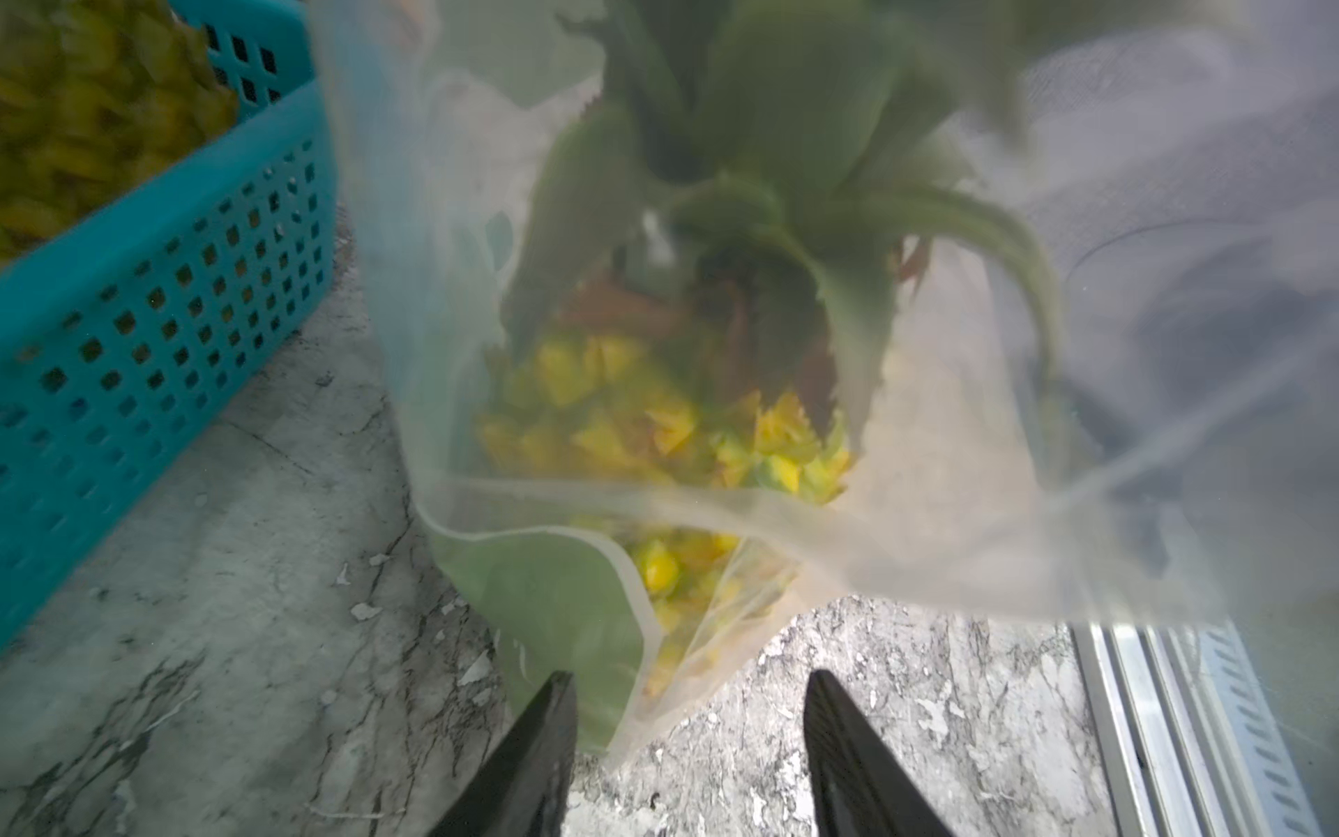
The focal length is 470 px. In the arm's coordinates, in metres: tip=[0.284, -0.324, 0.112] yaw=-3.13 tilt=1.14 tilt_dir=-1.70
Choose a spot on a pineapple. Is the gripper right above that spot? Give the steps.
Pineapple: pixel (132, 85)
Going straight down, the gripper lands at: (602, 743)
Gap right in the picture ≈ -0.165 m
Gap up in the picture ≈ 0.135 m
Picture right, in the arm's axes = (cos(yaw), sin(yaw)) = (cos(-3.13), sin(-3.13)) = (-1.000, -0.012)
Picture up, in the arm's axes = (-sin(yaw), cos(yaw)) = (0.012, -1.000)
Move = gap right * picture right + gap up * picture up = -0.165 * (-1.000, -0.012) + 0.135 * (0.012, -1.000) = (0.167, -0.133) m
Target = tip + move = (0.284, -0.324) + (0.167, -0.133) = (0.451, -0.457) m
Distance to move = sqrt(0.167^2 + (-0.133)^2) = 0.213 m
Lined up (within 0.02 m)? 0.213 >= 0.02, so no
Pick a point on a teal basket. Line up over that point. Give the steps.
Teal basket: pixel (146, 312)
Going straight down, the gripper lands at: (602, 743)
Gap right in the picture ≈ -0.150 m
Gap up in the picture ≈ 0.086 m
Picture right, in the arm's axes = (cos(yaw), sin(yaw)) = (cos(-3.13), sin(-3.13)) = (-1.000, -0.012)
Picture up, in the arm's axes = (-sin(yaw), cos(yaw)) = (0.012, -1.000)
Move = gap right * picture right + gap up * picture up = -0.150 * (-1.000, -0.012) + 0.086 * (0.012, -1.000) = (0.151, -0.084) m
Target = tip + move = (0.284, -0.324) + (0.151, -0.084) = (0.435, -0.408) m
Distance to move = sqrt(0.151^2 + (-0.084)^2) = 0.173 m
Lined up before the move (within 0.02 m)? 0.173 >= 0.02, so no
